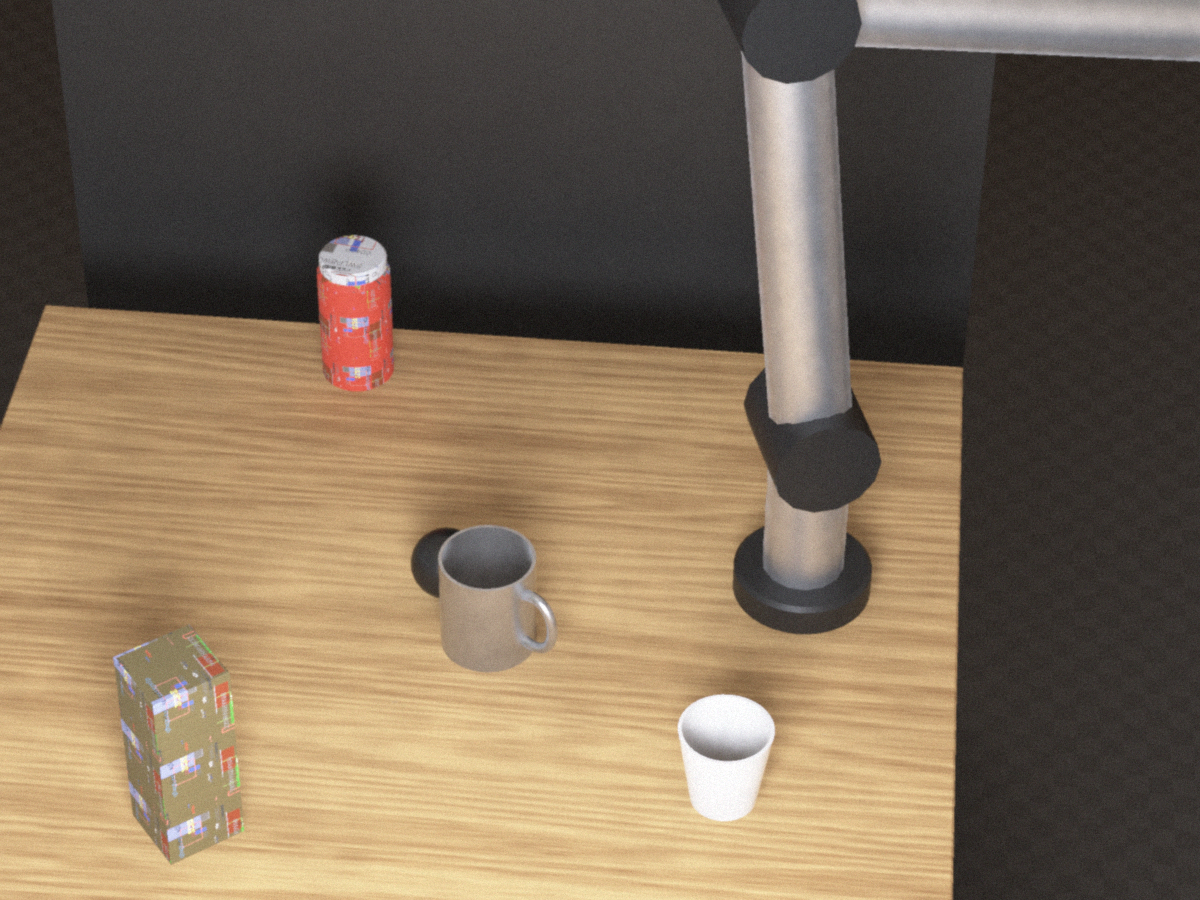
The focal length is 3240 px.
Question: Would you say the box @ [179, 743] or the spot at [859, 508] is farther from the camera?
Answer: That would be the spot at [859, 508].

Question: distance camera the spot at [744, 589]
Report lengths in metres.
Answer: I'd estimate 2.99 metres.

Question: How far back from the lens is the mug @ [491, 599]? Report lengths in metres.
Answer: It's 2.89 metres away.

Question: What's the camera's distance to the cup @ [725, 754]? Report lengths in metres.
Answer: Somewhere near 2.84 metres.

